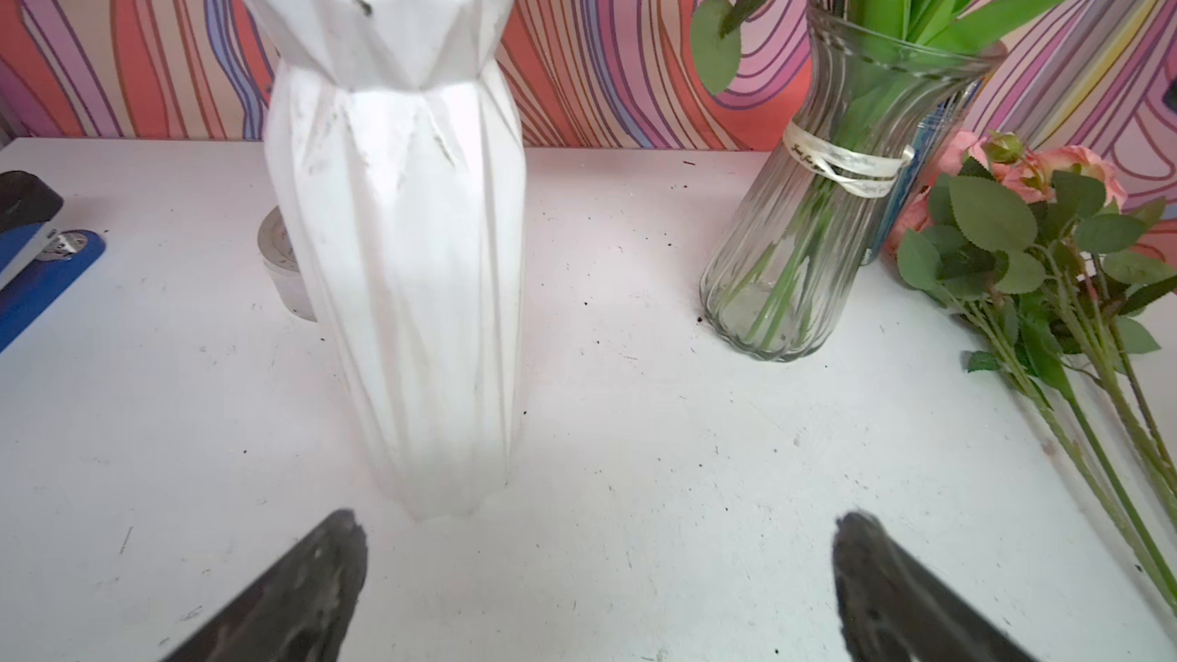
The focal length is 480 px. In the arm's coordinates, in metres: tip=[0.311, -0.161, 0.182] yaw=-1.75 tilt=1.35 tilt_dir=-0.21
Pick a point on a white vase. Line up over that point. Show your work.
White vase: pixel (395, 154)
Going straight down, the gripper lands: below the picture
Error right in the picture ≈ -0.055 m
Error up in the picture ≈ 0.069 m
Picture right, in the arm's axes = (cos(yaw), sin(yaw)) = (cos(-1.75), sin(-1.75)) = (-0.178, -0.984)
Picture up, in the arm's axes = (-sin(yaw), cos(yaw)) = (0.984, -0.178)
Move = error right · picture right + error up · picture up = -0.055 · (-0.178, -0.984) + 0.069 · (0.984, -0.178) = (0.078, 0.042) m
New position = tip + move = (0.311, -0.161) + (0.078, 0.042) = (0.389, -0.119) m
Distance to move = √(0.078² + 0.042²) = 0.089 m
Lined up before moving (within 0.02 m)? 0.089 ≥ 0.02, so no
